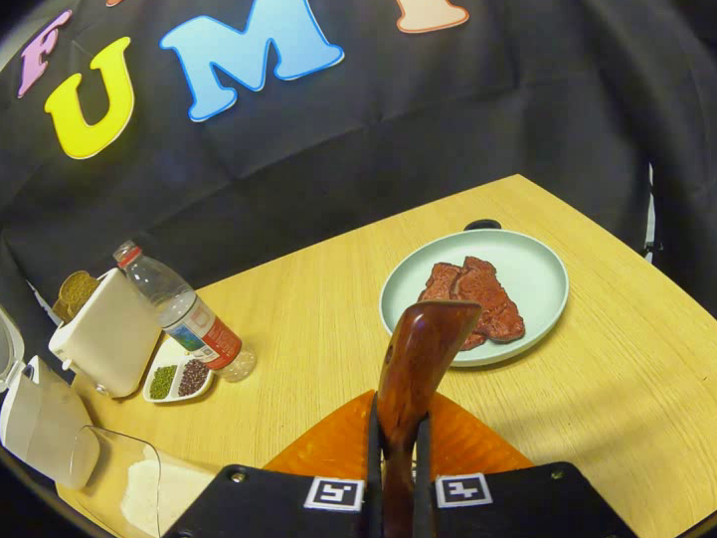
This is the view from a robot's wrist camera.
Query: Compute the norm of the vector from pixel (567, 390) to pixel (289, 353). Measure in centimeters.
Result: Best guess: 30.5 cm.
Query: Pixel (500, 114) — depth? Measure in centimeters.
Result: Depth: 53.6 cm.
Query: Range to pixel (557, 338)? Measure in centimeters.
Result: About 23.7 cm.
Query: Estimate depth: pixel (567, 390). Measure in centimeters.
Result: The camera is 19.5 cm from pixel (567, 390).
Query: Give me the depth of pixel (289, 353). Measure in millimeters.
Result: Estimated at 375 mm.
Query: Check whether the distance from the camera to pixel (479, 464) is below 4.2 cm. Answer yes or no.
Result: no
